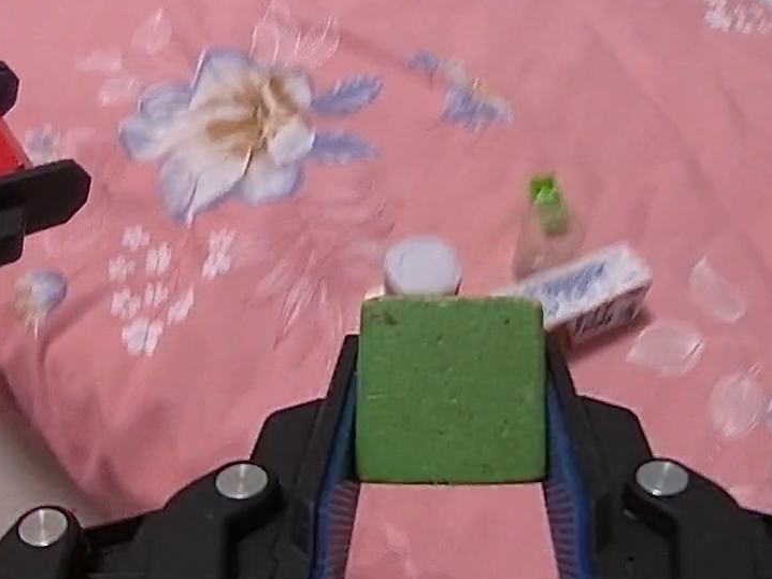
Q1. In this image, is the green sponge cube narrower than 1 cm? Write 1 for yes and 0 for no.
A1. 0

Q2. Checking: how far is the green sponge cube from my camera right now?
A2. 9.8 cm

